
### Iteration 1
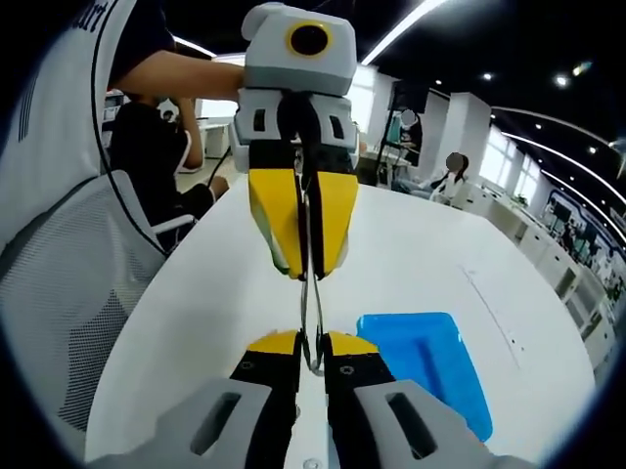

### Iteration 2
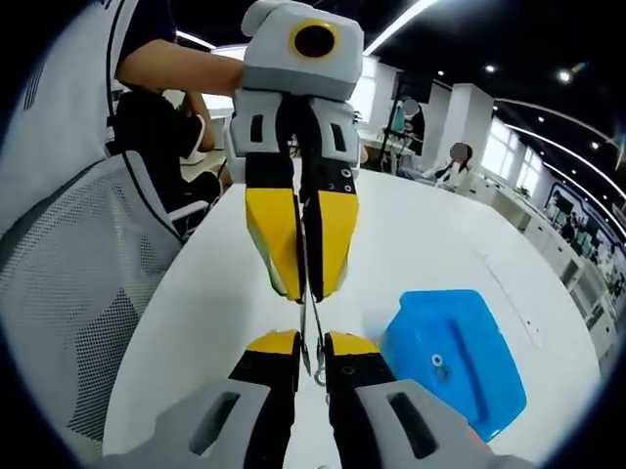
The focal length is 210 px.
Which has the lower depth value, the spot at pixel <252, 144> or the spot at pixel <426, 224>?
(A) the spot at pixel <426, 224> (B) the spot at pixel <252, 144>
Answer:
(B) the spot at pixel <252, 144>
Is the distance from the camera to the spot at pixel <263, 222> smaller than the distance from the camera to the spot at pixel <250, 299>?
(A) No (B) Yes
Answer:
(B) Yes
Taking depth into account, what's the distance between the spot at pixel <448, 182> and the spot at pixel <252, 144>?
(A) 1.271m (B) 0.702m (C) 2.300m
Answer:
(C) 2.300m
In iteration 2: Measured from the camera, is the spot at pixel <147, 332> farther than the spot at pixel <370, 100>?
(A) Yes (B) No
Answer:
(B) No
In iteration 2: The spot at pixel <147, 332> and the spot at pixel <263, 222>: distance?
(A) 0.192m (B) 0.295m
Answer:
(A) 0.192m
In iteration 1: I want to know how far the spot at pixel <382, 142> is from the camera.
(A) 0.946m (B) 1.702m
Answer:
(B) 1.702m
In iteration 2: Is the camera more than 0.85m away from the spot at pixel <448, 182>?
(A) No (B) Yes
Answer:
(B) Yes
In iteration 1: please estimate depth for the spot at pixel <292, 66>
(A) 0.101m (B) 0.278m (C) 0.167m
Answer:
(A) 0.101m
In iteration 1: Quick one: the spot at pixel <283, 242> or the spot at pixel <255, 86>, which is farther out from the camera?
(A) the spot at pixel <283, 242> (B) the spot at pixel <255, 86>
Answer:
(B) the spot at pixel <255, 86>
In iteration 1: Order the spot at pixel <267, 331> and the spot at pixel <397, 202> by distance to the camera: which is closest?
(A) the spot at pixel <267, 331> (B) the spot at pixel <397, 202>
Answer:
(A) the spot at pixel <267, 331>
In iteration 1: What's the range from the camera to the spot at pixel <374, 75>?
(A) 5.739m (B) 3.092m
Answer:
(B) 3.092m
